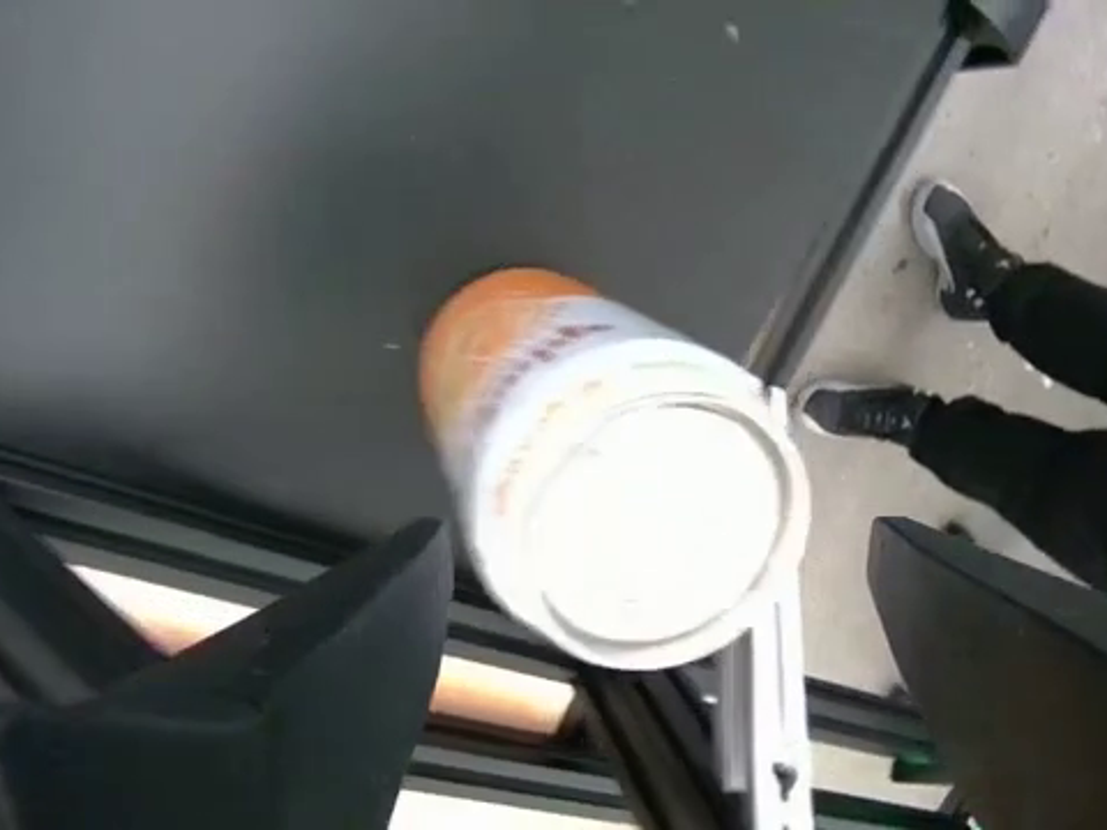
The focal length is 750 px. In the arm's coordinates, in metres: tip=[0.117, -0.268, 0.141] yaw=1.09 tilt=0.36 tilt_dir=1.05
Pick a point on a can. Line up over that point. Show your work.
Can: pixel (621, 462)
Where the gripper would land: (602, 491)
Offset right in the picture: about 0.004 m
Offset up in the picture: about 0.004 m
Picture right, in the arm's axes = (cos(yaw), sin(yaw)) = (cos(1.09), sin(1.09)) = (0.462, 0.887)
Picture up, in the arm's axes = (-sin(yaw), cos(yaw)) = (-0.887, 0.462)
Move = offset right * picture right + offset up * picture up = 0.004 * (0.462, 0.887) + 0.004 * (-0.887, 0.462) = (-0.002, 0.005) m
New position = tip + move = (0.117, -0.268) + (-0.002, 0.005) = (0.115, -0.263) m
Distance to move = sqrt((-0.002)^2 + 0.005^2) = 0.005 m
Lined up before moving (within 0.02 m)? 0.005 < 0.02, so yes
